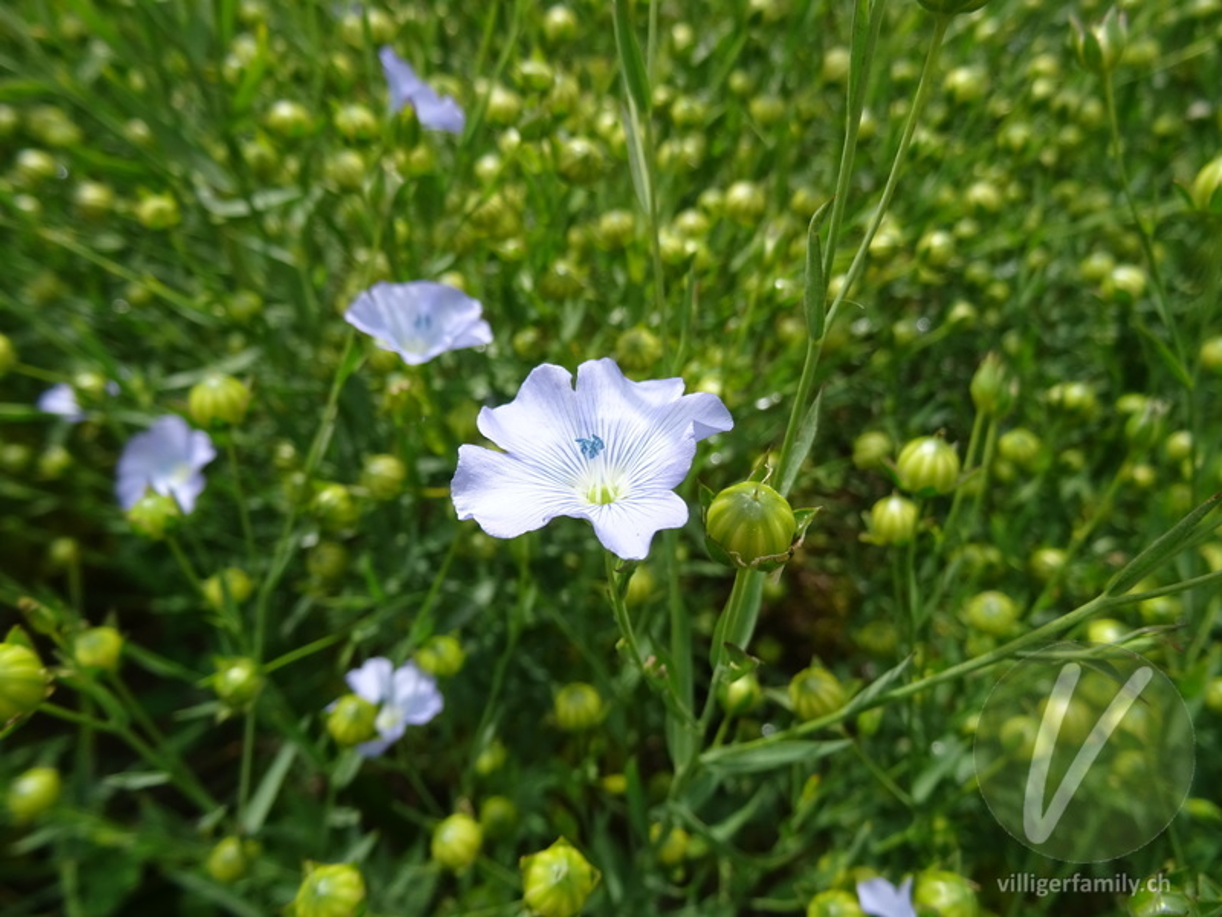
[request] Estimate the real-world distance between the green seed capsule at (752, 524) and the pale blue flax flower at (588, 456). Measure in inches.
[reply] About 0.9 in.
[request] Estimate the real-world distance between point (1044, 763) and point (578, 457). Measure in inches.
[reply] About 2.6 in.
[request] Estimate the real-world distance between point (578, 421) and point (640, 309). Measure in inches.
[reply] About 1.8 in.
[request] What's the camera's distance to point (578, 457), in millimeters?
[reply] About 115 mm.
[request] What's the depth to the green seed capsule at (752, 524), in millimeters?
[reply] About 98 mm.
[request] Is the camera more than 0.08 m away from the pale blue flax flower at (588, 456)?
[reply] Yep.
